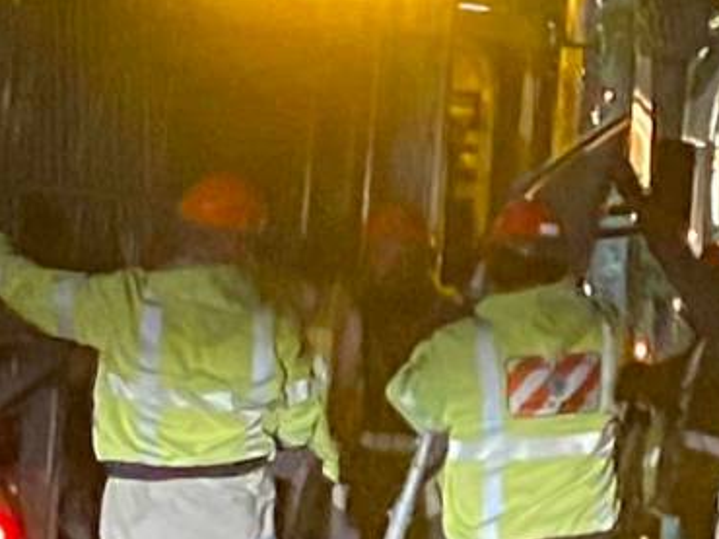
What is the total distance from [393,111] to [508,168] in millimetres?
916

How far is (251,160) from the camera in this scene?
424 inches

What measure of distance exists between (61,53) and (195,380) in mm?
1710

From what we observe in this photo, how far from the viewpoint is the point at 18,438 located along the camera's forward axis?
9934 millimetres

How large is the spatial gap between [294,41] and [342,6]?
54 centimetres

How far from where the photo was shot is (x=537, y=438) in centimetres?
814

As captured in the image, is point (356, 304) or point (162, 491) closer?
point (162, 491)

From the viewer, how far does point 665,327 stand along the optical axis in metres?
21.7

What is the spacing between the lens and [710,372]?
29.7ft

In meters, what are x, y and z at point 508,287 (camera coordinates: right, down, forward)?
(0.40, 0.05, 8.23)

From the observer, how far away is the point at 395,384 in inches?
326

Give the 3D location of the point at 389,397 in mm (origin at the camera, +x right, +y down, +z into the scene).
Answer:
(84, 358, 8457)

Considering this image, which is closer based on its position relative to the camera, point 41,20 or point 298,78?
point 41,20

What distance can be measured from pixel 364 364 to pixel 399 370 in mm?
805

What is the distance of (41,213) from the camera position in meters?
9.48

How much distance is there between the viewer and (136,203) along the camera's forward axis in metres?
9.99

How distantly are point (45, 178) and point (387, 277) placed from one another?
123cm

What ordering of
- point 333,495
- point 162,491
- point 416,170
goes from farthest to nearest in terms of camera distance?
1. point 416,170
2. point 333,495
3. point 162,491

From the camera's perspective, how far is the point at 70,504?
10.1 m

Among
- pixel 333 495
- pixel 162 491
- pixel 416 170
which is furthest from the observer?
pixel 416 170

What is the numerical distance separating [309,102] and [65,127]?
6.05ft

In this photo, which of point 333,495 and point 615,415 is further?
point 333,495

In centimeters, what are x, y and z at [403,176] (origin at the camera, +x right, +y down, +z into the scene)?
(17, -35, 1154)
